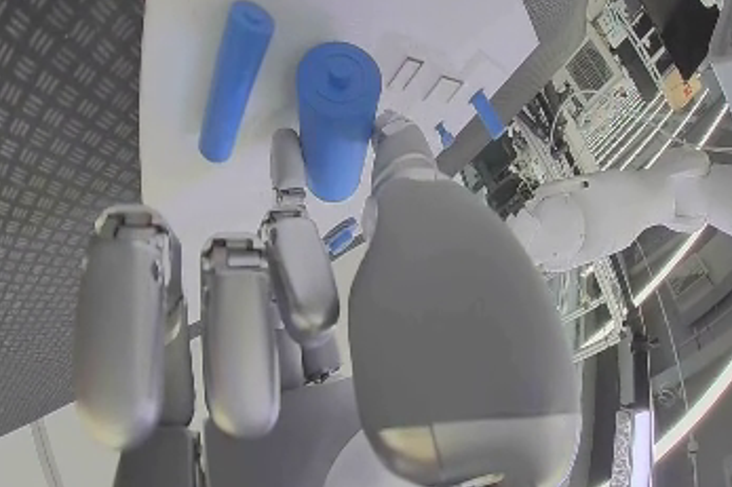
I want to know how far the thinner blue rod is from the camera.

8.0 cm.

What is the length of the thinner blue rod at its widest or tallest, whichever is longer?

4.8 cm or so.

